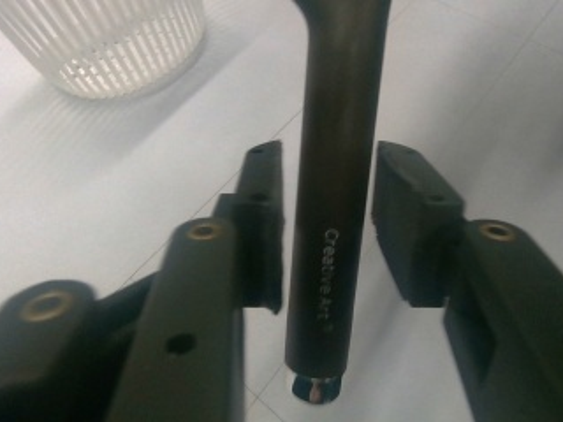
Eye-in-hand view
Q1. What's the camera's distance to the surface at (74, 199)?
A1. 24 centimetres

Q2. Checking: how far is the surface at (365, 403) from my camera right now?
A2. 17 centimetres

Q3. Next: the surface at (206, 252) or the surface at (189, 125), which is closer to the camera?
A3. the surface at (206, 252)

Q4. The surface at (74, 199) and the surface at (206, 252): distance?
A4. 20 centimetres

Q5. Is the surface at (255, 69) less than 55 centimetres away from where the picture was taken? (Y/N)
A5. Y

